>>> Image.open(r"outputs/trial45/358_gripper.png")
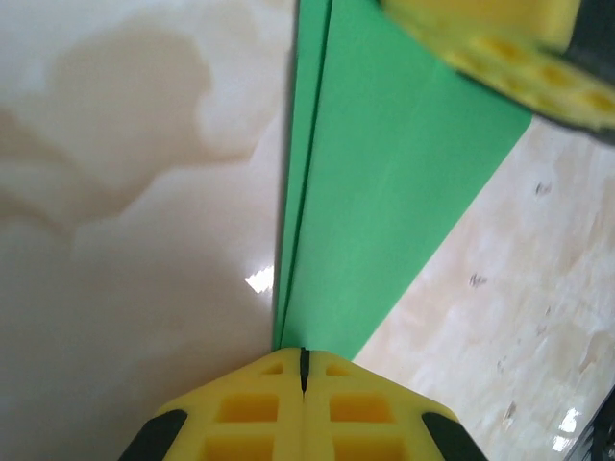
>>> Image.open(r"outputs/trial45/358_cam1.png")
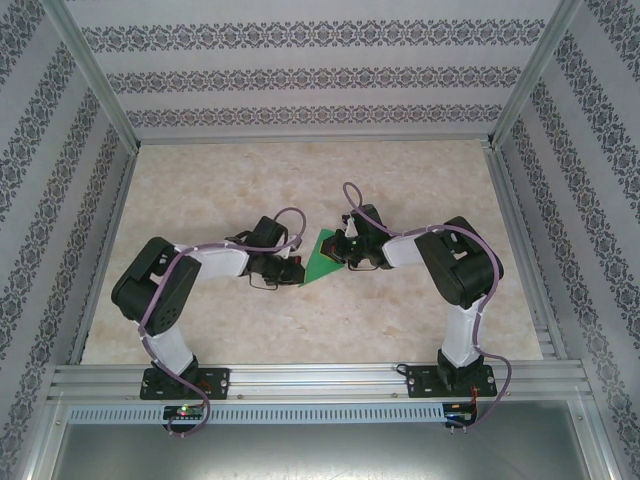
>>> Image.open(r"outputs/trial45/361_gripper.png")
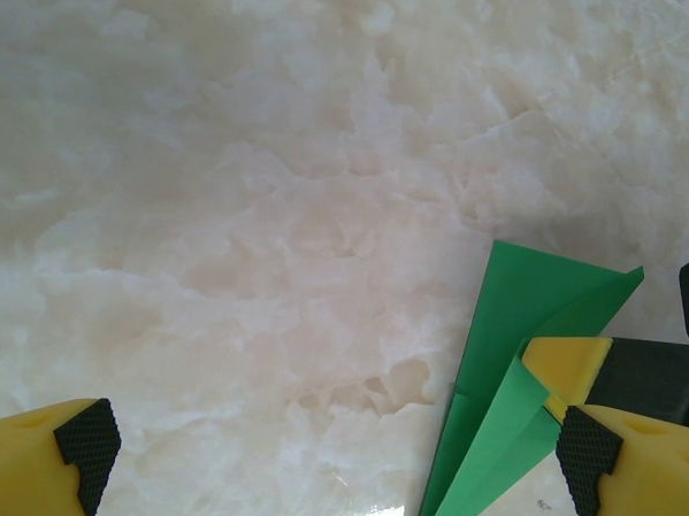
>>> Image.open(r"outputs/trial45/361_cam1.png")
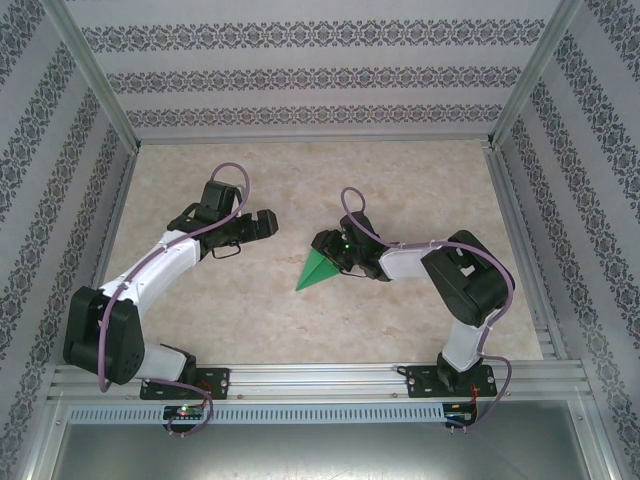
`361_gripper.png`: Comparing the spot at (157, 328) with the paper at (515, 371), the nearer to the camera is the spot at (157, 328).
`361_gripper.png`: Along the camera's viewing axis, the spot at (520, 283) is 278 mm out.
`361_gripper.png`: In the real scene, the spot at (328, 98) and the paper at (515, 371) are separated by 175 mm, point to point.
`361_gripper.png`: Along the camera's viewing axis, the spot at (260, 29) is 226 mm out.
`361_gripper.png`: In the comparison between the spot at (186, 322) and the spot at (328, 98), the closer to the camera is the spot at (186, 322).
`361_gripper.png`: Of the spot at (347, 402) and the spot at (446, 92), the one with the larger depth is the spot at (446, 92).
